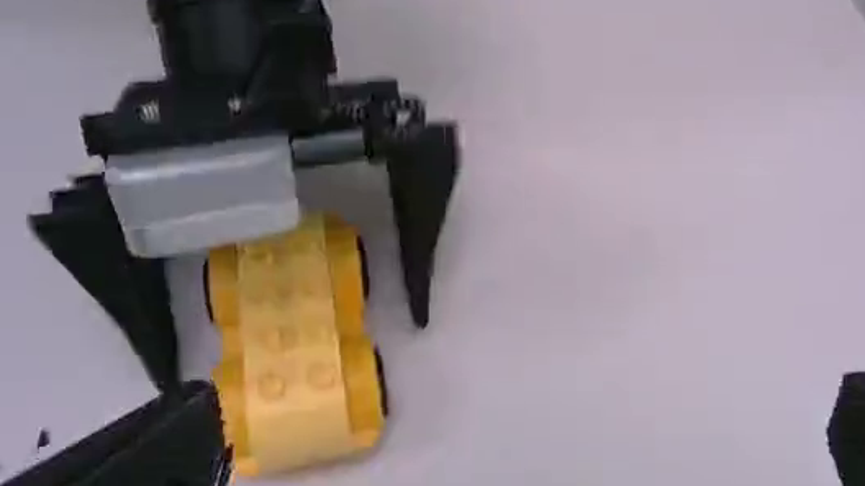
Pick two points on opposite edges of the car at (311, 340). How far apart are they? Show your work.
Real span ≈ 5.4 cm
Edges: (221, 356), (368, 331)
Span in the image = √((368 − 221)² + (356 − 331)²) = 149 px
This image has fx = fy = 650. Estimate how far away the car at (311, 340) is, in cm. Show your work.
Distance from the camera = focal length × real span ÷ span in the image = 650 × 5.4 ÷ 149 = 23.6 cm
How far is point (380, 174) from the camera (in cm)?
31.0
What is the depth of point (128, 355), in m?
0.25
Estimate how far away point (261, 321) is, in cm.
22.9
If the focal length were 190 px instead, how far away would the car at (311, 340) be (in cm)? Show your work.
Distance from the camera = focal length × real span ÷ span in the image = 190 × 5.4 ÷ 149 = 6.9 cm
